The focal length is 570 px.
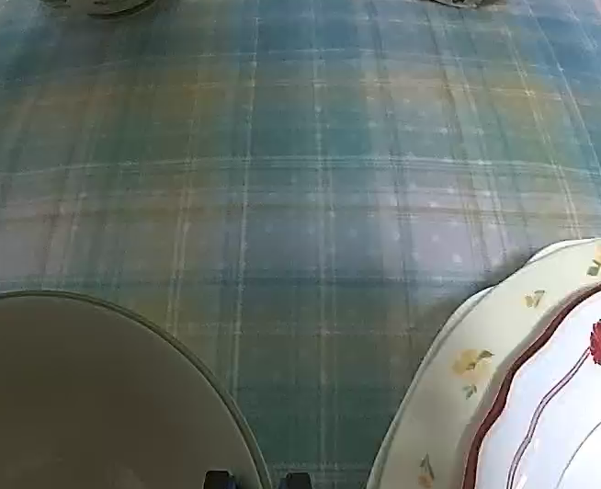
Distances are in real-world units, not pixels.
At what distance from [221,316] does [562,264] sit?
119 millimetres

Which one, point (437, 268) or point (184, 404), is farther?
point (437, 268)

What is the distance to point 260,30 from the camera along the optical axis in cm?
29.0

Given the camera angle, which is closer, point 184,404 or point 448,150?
point 184,404

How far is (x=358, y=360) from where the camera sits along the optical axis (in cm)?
19.3

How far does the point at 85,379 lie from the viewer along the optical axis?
13.2 cm

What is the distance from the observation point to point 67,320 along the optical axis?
0.426 ft

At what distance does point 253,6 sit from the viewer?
30.3cm

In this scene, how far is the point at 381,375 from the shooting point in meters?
0.190

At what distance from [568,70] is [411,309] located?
18.0cm

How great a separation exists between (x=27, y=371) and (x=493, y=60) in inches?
10.33

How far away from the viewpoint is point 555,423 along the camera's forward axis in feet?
0.453

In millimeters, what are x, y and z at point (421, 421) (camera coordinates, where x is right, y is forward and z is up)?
(32, 141, -45)

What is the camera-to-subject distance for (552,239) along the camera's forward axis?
21.9cm

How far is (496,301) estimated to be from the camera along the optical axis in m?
0.160

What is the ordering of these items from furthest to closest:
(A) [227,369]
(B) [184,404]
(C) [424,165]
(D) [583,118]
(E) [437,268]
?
(D) [583,118]
(C) [424,165]
(E) [437,268]
(A) [227,369]
(B) [184,404]

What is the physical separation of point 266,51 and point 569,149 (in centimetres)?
15.5

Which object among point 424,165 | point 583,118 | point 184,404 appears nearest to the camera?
point 184,404

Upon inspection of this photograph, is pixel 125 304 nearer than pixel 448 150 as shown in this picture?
Yes

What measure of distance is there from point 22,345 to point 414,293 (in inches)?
5.36

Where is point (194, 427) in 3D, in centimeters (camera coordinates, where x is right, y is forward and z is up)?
(-2.4, 12.0, -4.0)

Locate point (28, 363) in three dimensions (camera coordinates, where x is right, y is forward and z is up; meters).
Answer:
(-0.070, 0.133, -0.029)

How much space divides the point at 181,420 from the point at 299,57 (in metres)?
0.207
